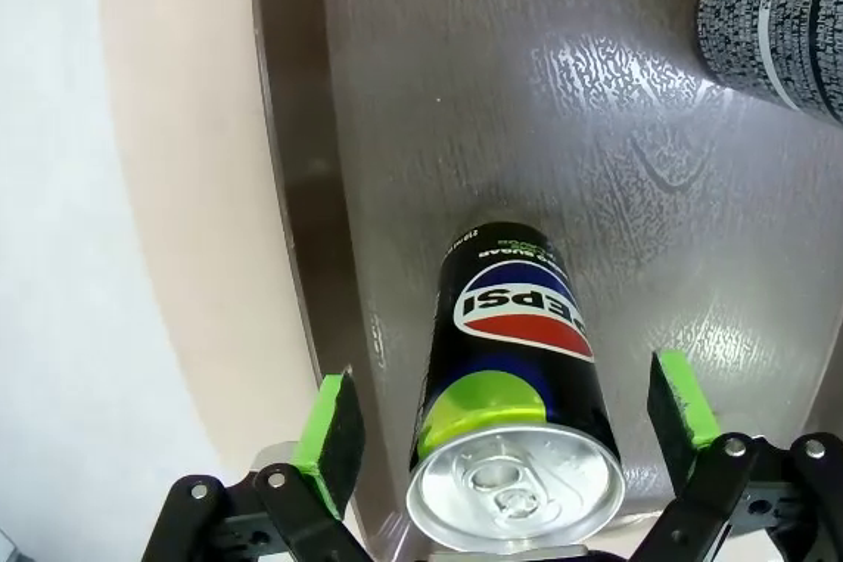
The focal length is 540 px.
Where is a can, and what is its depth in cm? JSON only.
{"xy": [515, 466], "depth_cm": 11.0}
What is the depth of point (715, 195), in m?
0.209
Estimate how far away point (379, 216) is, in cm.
21.6
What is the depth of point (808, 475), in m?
0.075
